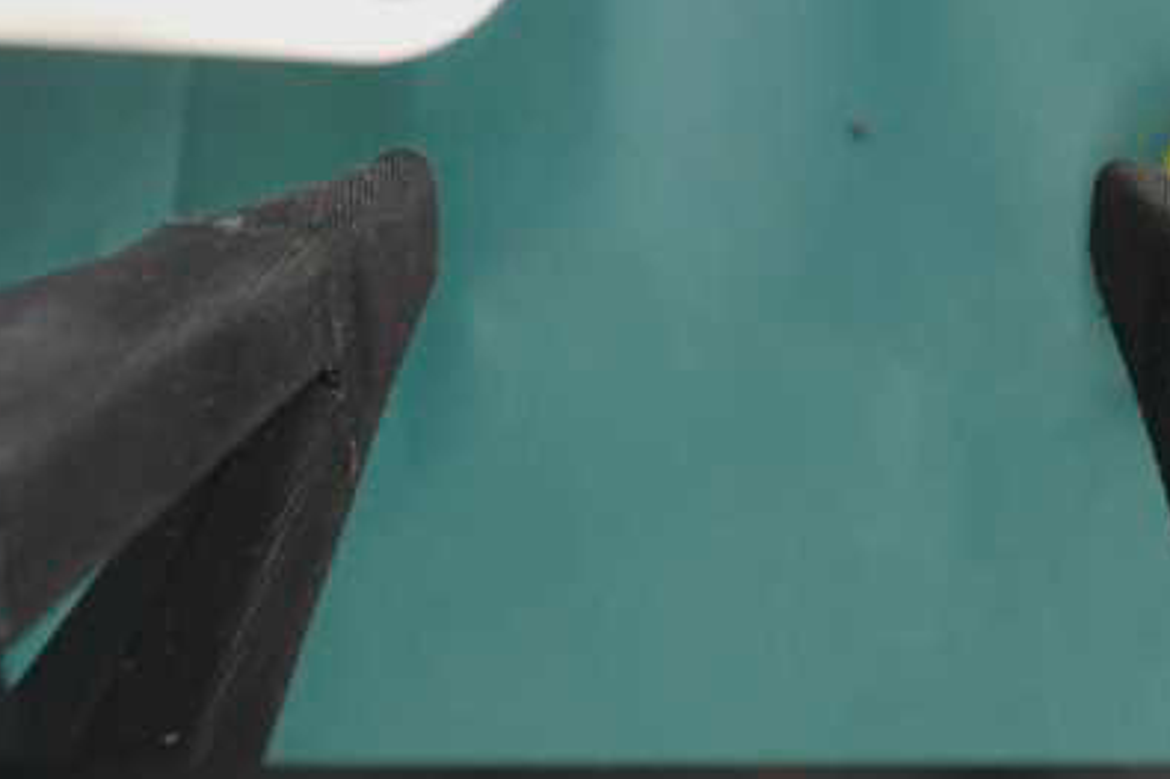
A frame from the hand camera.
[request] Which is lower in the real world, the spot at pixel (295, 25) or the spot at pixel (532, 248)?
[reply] the spot at pixel (532, 248)
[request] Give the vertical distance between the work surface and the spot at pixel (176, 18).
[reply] 4.1 cm
